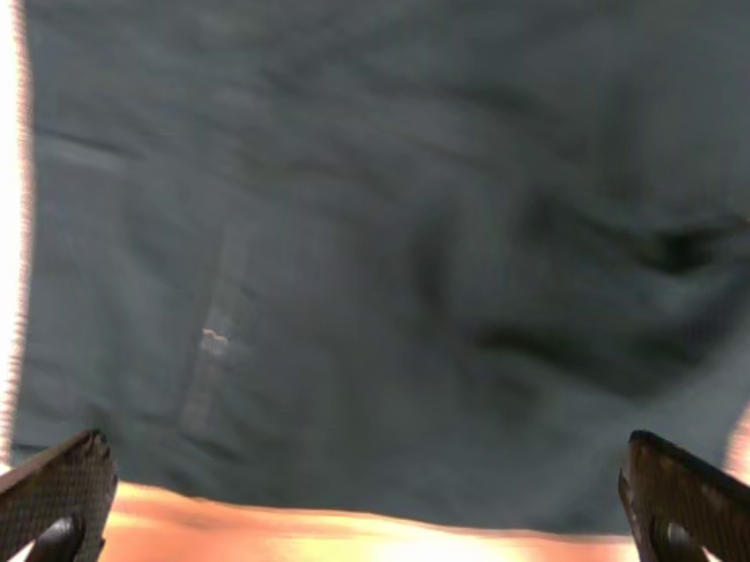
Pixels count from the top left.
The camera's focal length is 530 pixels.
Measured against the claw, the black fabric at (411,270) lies right.
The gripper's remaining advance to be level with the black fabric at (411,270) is 0.20 m.
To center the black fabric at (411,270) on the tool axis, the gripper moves 0.02 m to the right and 0.06 m down.
